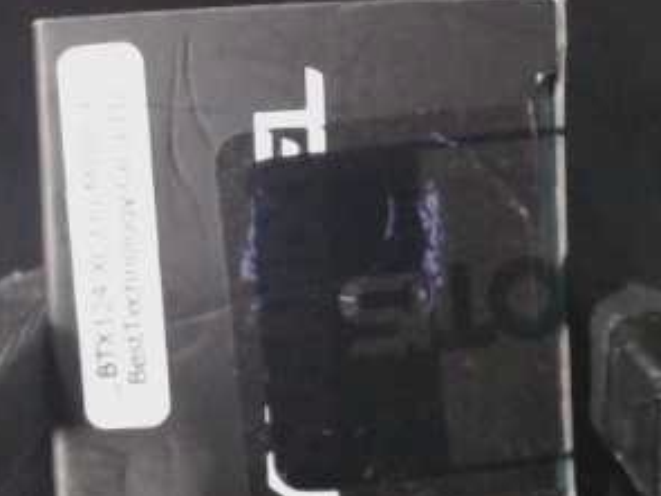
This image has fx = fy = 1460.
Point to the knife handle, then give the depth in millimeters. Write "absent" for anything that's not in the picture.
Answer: absent
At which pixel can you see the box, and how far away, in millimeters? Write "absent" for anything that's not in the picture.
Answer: [314, 218], 128 mm
